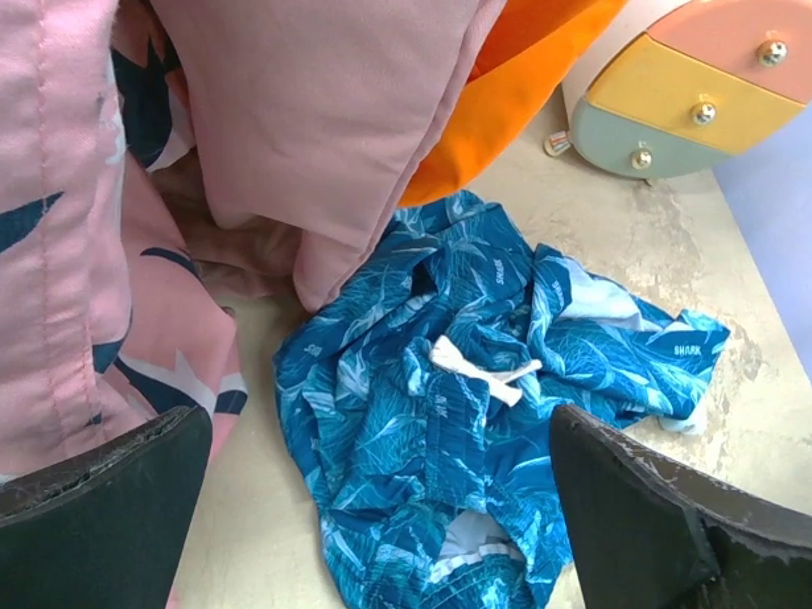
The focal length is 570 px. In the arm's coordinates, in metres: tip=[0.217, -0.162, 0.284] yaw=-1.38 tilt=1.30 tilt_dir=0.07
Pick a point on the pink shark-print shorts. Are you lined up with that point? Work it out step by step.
Pink shark-print shorts: at (11, 251)
Spot straight below the gripper: (227, 520)
Offset right in the image ~ -0.079 m
Offset up in the image ~ 0.008 m
Image right, in the arm's axes = (cos(yaw), sin(yaw)) = (cos(-1.38), sin(-1.38)) = (0.190, -0.982)
Image up, in the arm's axes = (-sin(yaw), cos(yaw)) = (0.982, 0.190)
Move = offset right * image right + offset up * image up = -0.079 * (0.190, -0.982) + 0.008 * (0.982, 0.190) = (-0.007, 0.079) m
New position = tip + move = (0.217, -0.162) + (-0.007, 0.079) = (0.210, -0.083) m
Distance to move = sqrt((-0.007)**2 + 0.079**2) = 0.079 m
Lined up (within 0.02 m)? 0.079 >= 0.02, so no
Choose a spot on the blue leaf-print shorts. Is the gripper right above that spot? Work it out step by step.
Blue leaf-print shorts: at (458, 451)
Spot straight below the gripper: (227, 520)
Offset right in the image ~ 0.135 m
Offset up in the image ~ 0.045 m
Image right, in the arm's axes = (cos(yaw), sin(yaw)) = (cos(-1.38), sin(-1.38)) = (0.190, -0.982)
Image up, in the arm's axes = (-sin(yaw), cos(yaw)) = (0.982, 0.190)
Move = offset right * image right + offset up * image up = 0.135 * (0.190, -0.982) + 0.045 * (0.982, 0.190) = (0.070, -0.124) m
New position = tip + move = (0.217, -0.162) + (0.070, -0.124) = (0.287, -0.286) m
Distance to move = sqrt(0.070**2 + (-0.124)**2) = 0.142 m
Lined up (within 0.02 m)? 0.142 >= 0.02, so no
